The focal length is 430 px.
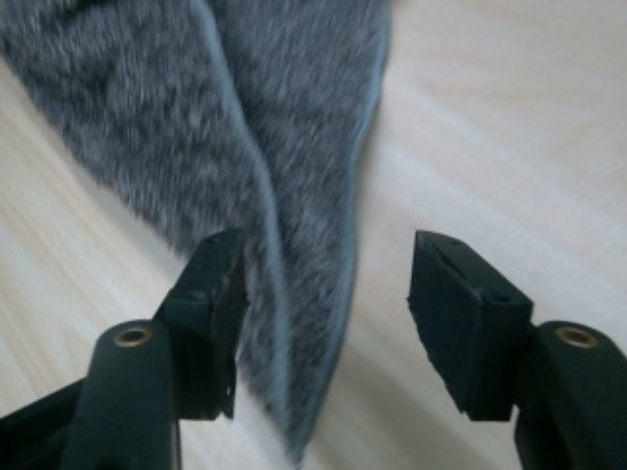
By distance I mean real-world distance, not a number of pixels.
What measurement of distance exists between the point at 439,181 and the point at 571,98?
0.064 m

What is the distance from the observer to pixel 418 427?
0.135 metres

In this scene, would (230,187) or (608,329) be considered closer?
(608,329)

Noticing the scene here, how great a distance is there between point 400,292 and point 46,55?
0.214 meters

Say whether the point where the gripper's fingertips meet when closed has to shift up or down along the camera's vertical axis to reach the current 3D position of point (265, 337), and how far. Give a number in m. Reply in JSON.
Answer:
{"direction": "down", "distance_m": 0.031}

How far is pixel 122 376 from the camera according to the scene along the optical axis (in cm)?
5.8

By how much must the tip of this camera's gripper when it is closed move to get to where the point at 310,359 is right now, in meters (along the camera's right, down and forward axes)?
(-0.005, 0.037, 0.035)

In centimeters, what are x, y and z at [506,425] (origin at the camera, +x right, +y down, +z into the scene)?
(5.9, 5.8, 13.2)

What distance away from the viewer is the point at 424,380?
0.140 meters

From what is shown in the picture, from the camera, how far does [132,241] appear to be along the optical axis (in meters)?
0.180

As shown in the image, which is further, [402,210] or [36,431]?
[402,210]

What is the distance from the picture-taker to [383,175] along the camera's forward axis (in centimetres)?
17.4

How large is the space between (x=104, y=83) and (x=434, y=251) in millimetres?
194

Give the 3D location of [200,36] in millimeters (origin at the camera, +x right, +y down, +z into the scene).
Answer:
(-54, -95, 201)

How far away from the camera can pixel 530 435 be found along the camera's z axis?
0.222 ft

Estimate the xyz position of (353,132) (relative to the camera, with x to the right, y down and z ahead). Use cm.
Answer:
(1.7, -4.4, 18.2)

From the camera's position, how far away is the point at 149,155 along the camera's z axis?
0.191m

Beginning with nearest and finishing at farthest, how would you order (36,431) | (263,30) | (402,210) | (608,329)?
(36,431) < (608,329) < (402,210) < (263,30)

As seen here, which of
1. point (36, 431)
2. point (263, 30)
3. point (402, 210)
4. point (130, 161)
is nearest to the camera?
point (36, 431)

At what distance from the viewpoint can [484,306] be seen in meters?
0.070

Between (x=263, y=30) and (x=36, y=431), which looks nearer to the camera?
(x=36, y=431)

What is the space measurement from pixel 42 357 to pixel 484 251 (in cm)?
17.5

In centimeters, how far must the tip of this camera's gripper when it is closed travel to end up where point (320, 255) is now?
5.0

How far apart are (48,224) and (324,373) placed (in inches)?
5.69

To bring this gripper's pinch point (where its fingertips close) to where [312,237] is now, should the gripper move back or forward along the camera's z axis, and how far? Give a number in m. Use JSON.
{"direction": "forward", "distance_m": 0.053}

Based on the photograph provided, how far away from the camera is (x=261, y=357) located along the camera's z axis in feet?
0.494

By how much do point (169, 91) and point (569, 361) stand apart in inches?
7.48
